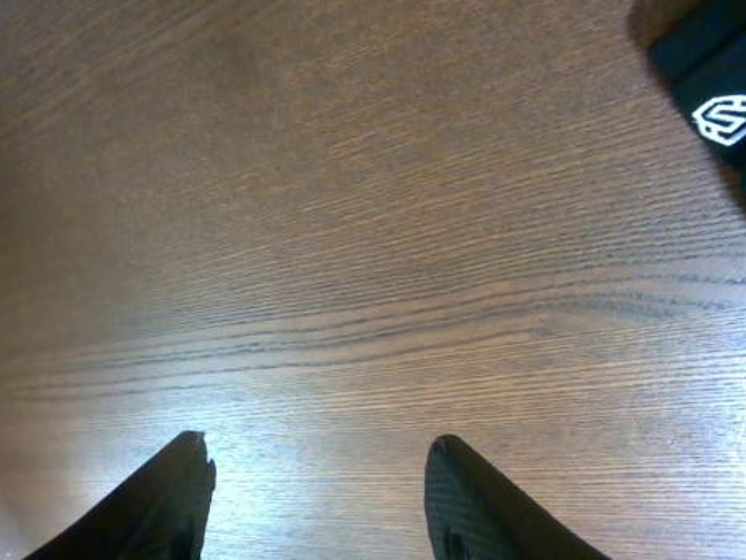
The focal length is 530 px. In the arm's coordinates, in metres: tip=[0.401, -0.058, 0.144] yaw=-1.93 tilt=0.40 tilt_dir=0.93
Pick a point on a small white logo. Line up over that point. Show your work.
Small white logo: pixel (729, 115)
Going straight down, the gripper lands at: (451, 247)
Gap right in the picture ≈ 0.086 m
Gap up in the picture ≈ 0.058 m
Picture right, in the arm's axes = (cos(yaw), sin(yaw)) = (cos(-1.93), sin(-1.93)) = (-0.352, -0.936)
Picture up, in the arm's axes = (-sin(yaw), cos(yaw)) = (0.936, -0.352)
Move = gap right · picture right + gap up · picture up = 0.086 · (-0.352, -0.936) + 0.058 · (0.936, -0.352) = (0.024, -0.101) m
Goal = tip + move = (0.401, -0.058) + (0.024, -0.101) = (0.425, -0.159) m
Length of the move = √(0.024² + (-0.101)²) = 0.104 m
Lined up before moving (within 0.02 m)? 0.104 ≥ 0.02, so no
